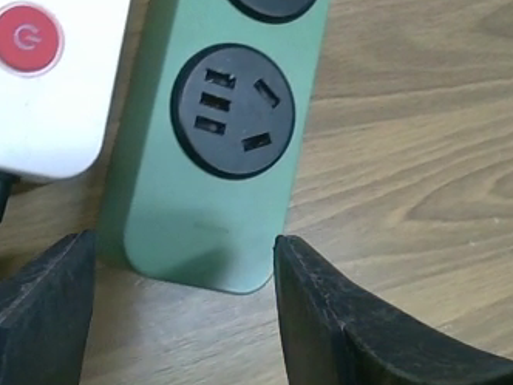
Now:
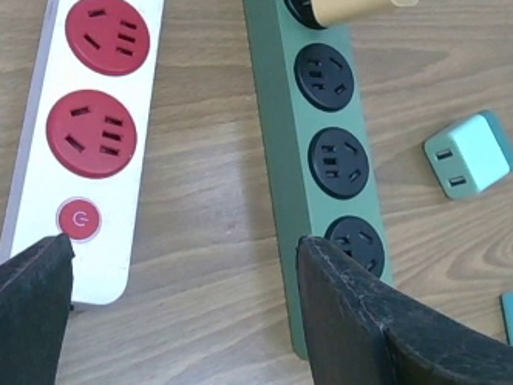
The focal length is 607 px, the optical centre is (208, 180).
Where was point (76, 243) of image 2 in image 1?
[18, 77]
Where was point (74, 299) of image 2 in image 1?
[12, 165]
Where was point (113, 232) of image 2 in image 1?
[83, 66]
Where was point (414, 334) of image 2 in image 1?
on the gripper
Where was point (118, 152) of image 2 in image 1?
out of view
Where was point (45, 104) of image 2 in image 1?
out of view
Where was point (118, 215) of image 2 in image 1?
[92, 39]
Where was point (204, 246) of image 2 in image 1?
hidden
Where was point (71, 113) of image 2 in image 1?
out of view
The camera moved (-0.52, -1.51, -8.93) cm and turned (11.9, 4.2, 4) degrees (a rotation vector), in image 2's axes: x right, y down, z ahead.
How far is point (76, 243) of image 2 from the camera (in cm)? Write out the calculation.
In image 1: (18, 77)
Lens distortion: small
Corrected for the turn = (18, 77) rotated by (-11.9, -4.2, -4) degrees = (-32, 218)
Parallax in x = -32 - 76 = -108 px
Pixels from centre = -32 - 208 = -240 px
Depth = (focal length * move right - pixels from centre * move ahead) / parallax = (607 * (-0.52) - (-240) * (-8.93)) / (-108) = (-315.64 - 2143.2) / (-108) = -2458.84 / (-108) = 22.8 cm
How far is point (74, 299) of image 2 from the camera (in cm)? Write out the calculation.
In image 1: (12, 165)
Lens distortion: small
Corrected for the turn = (12, 165) rotated by (-11.9, -4.2, -4) degrees = (-39, 310)
Parallax in x = -39 - 74 = -113 px
Pixels from centre = -39 - 208 = -247 px
Depth = (focal length * move right - pixels from centre * move ahead) / parallax = (607 * (-0.52) - (-247) * (-8.93)) / (-113) = (-315.64 - 2205.71) / (-113) = -2521.35 / (-113) = 22.3 cm
